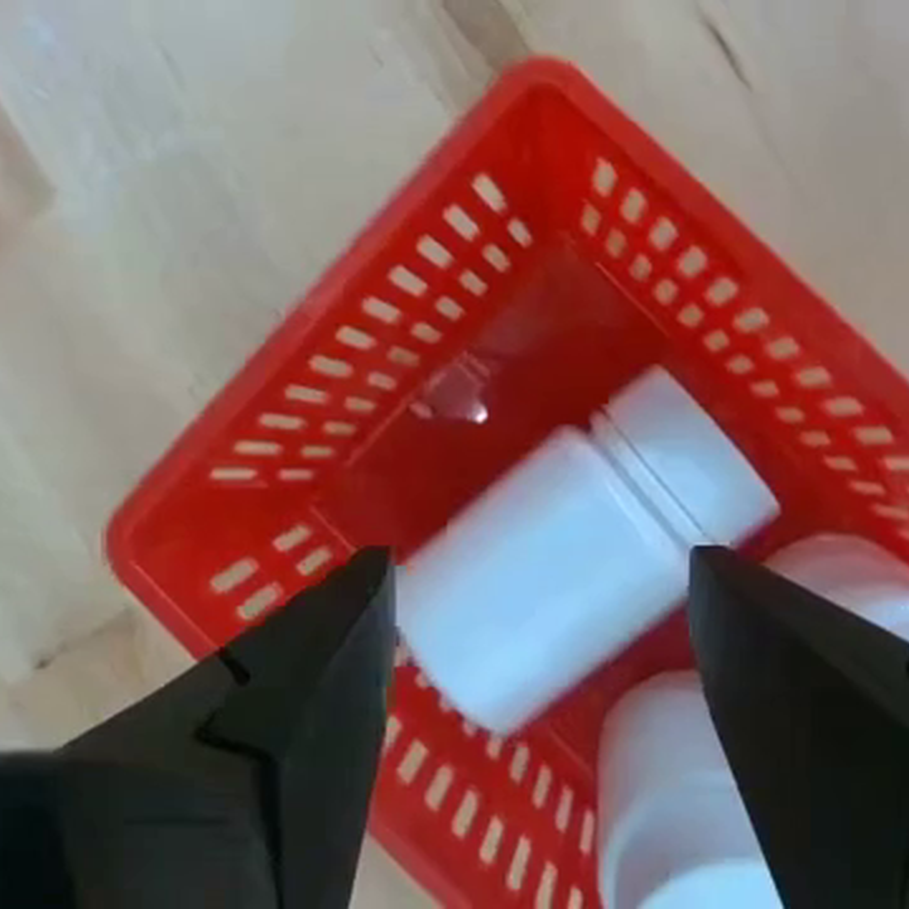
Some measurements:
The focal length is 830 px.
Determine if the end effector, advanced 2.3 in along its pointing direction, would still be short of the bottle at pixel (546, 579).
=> no
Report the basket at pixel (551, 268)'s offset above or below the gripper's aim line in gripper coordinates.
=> The gripper's vertical error to the basket at pixel (551, 268), expressed in its own frame, is 0.030 m up.
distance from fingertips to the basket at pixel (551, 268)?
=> The fingertips are 0.094 m from the basket at pixel (551, 268).
